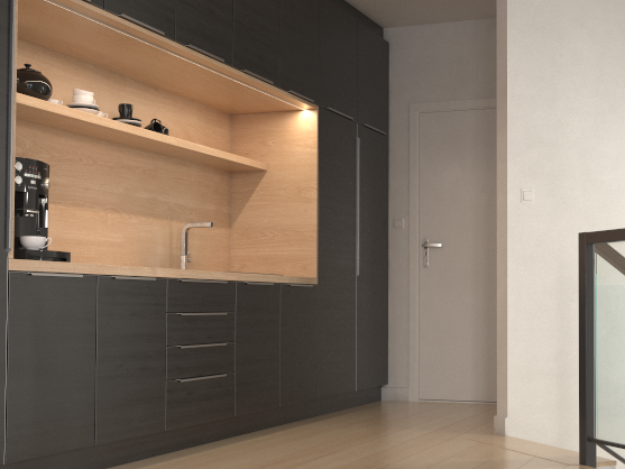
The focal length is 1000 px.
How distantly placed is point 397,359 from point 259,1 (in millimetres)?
2829

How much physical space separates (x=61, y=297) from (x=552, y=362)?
2.63m

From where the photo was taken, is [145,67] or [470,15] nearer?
[145,67]

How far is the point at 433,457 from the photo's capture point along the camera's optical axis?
4.42m

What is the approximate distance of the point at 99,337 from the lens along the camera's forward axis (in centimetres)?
415

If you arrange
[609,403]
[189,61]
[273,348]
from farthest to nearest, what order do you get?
[273,348] > [189,61] > [609,403]

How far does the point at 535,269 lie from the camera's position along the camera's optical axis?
17.1 ft

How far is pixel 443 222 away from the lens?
7.00 m

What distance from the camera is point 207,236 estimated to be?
6058 mm

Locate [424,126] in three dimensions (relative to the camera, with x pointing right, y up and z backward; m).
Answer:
(0.80, 0.78, -7.11)

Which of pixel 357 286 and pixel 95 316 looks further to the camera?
pixel 357 286

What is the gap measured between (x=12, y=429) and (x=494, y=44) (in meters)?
4.49

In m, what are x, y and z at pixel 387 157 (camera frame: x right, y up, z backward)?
(0.54, 0.55, -7.18)

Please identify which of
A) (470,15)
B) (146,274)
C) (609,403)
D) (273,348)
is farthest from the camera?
(470,15)

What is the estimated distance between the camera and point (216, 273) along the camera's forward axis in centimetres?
499

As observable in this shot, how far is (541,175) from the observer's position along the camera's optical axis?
17.3 feet

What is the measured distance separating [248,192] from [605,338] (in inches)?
111

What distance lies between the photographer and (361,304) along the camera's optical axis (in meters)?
6.68

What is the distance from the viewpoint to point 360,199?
6.70m

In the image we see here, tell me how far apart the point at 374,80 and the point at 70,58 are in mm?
2567

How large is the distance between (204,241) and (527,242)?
196 cm

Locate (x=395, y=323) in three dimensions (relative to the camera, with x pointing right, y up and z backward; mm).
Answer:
(596, -640, -7106)
